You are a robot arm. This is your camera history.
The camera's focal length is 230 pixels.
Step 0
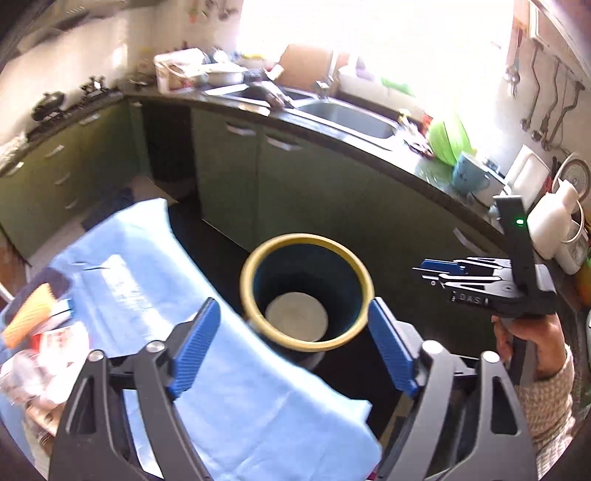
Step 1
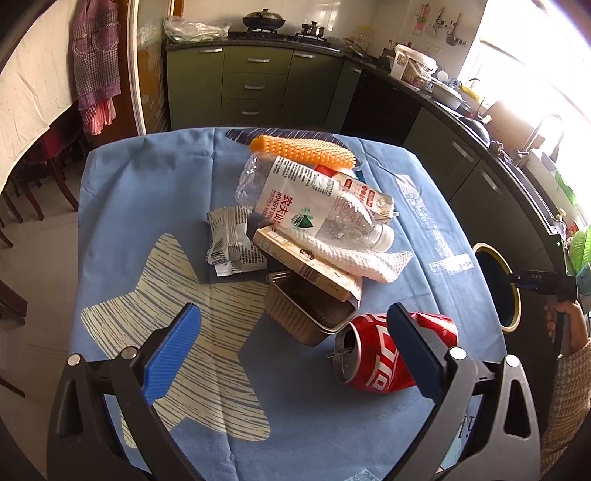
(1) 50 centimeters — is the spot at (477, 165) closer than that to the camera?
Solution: no
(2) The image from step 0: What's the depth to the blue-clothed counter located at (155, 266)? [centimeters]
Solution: The estimated depth of the blue-clothed counter located at (155, 266) from the camera is 30.0 centimeters.
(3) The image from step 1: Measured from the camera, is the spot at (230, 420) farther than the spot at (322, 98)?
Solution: no
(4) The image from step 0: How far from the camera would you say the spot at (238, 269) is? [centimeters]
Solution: Along the camera's viewing axis, the spot at (238, 269) is 110.5 centimeters out.
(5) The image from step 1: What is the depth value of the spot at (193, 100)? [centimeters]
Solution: Looking through the camera, the spot at (193, 100) is about 129.1 centimeters away.
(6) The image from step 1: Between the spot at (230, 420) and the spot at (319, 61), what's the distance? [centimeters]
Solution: The vector from the spot at (230, 420) to the spot at (319, 61) has a length of 185.1 centimeters.
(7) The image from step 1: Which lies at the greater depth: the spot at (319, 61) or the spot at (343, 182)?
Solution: Of the two, the spot at (319, 61) and the spot at (343, 182), the farther is the spot at (319, 61).
